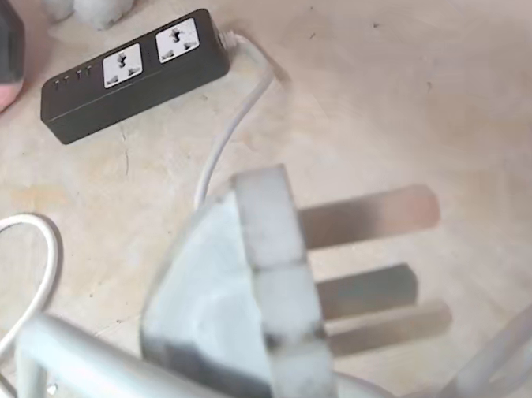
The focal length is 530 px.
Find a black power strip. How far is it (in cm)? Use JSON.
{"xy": [173, 61], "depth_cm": 41.8}
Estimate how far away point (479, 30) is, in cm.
36.4
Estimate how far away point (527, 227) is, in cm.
28.5
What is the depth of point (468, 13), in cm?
37.6
